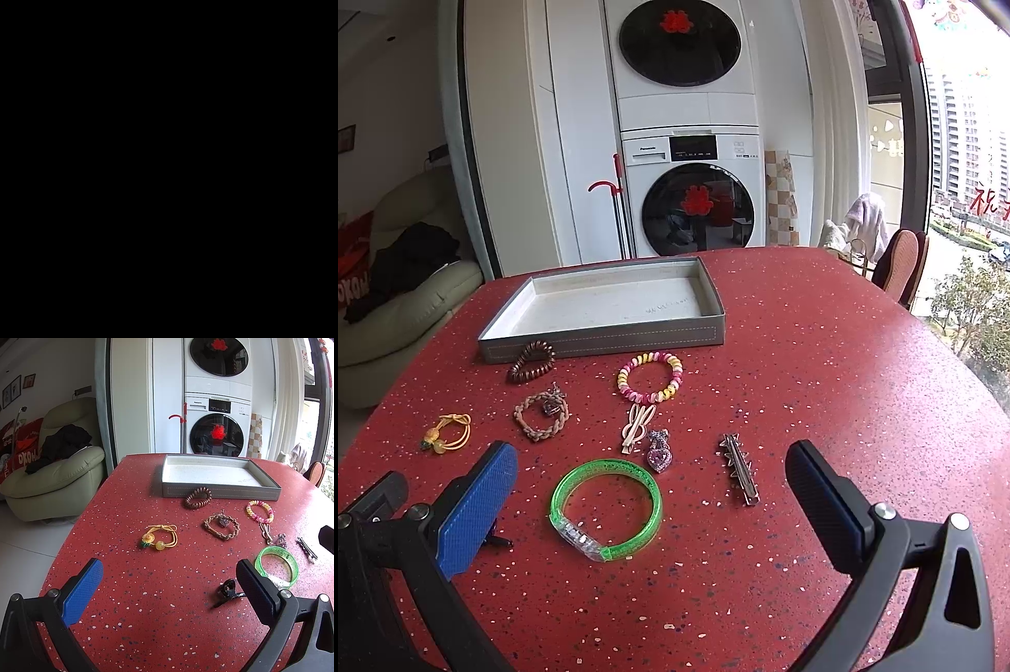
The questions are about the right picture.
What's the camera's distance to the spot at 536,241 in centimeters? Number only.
107.5
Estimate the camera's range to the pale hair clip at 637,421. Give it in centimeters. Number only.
25.7
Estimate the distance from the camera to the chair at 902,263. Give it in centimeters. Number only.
71.7
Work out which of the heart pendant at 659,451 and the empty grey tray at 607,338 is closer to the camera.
heart pendant
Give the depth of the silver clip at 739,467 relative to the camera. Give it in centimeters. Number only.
20.5
